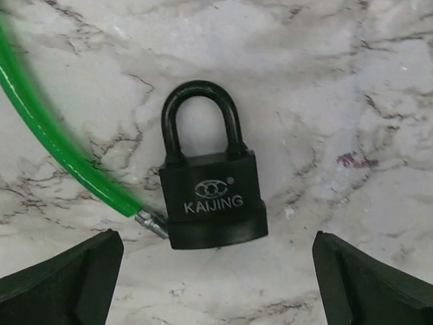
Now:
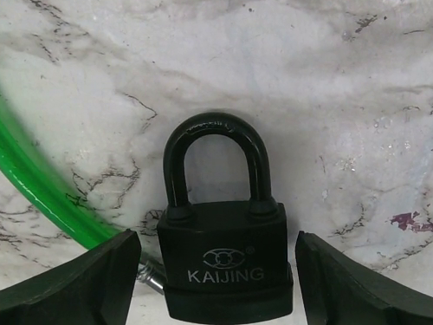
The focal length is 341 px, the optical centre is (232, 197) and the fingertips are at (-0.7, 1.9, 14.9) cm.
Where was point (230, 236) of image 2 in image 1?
[214, 170]
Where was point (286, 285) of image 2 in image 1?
[260, 210]
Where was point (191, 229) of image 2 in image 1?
[185, 168]
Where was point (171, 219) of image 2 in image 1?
[168, 163]
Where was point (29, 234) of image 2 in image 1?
[53, 198]
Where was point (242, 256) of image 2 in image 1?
[225, 186]
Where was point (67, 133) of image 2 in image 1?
[85, 107]
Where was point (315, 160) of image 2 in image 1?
[274, 115]
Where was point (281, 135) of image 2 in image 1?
[247, 97]
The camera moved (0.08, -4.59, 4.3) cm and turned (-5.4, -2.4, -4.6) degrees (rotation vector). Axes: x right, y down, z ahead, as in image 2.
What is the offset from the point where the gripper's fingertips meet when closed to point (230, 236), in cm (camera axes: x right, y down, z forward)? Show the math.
In image 1: (214, 170)
Lens distortion: small
With the camera's turn undone = (214, 170) rotated by (5.4, 2.4, 4.6) degrees = (232, 137)
Shift in y = 137 - 236 = -99 px
Pixels from centre = 137 - 197 = -60 px
Depth = (focal length * move down - pixels from centre * move ahead) / shift = (341 * (-4.59) - (-60) * 4.3) / (-99) = (-1565.19 - (-258)) / (-99) = -1307.19 / (-99) = 13.2 cm
Right of the camera = (x - centre x) * depth / focal length = (230 - 232) * 13.2 / 341 = -0.1 cm
Down from the camera = (y - centre y) * depth / focal length = (236 - 197) * 13.2 / 341 = 1.5 cm
From the fingertips = (right, down, depth) - fingertips = (-0.1, 1.5, 13.2) - (-0.7, 1.9, 14.9) = (0.6, -0.4, -1.7) cm
Between the fingers? maybe
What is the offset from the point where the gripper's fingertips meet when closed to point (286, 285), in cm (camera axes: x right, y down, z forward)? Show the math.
In image 1: (260, 210)
Lens distortion: small
With the camera's turn undone = (260, 210) rotated by (5.4, 2.4, 4.6) degrees = (275, 181)
Shift in y = 181 - 285 = -104 px
Pixels from centre = 181 - 197 = -16 px
Depth = (focal length * move down - pixels from centre * move ahead) / shift = (341 * (-4.59) - (-16) * 4.3) / (-104) = (-1565.19 - (-68.8)) / (-104) = -1496.39 / (-104) = 14.4 cm
Right of the camera = (x - centre x) * depth / focal length = (286 - 232) * 14.4 / 341 = 2.3 cm
Down from the camera = (y - centre y) * depth / focal length = (285 - 197) * 14.4 / 341 = 3.7 cm
From the fingertips = (right, down, depth) - fingertips = (2.3, 3.7, 14.4) - (-0.7, 1.9, 14.9) = (3.0, 1.8, -0.5) cm
Between the fingers? maybe
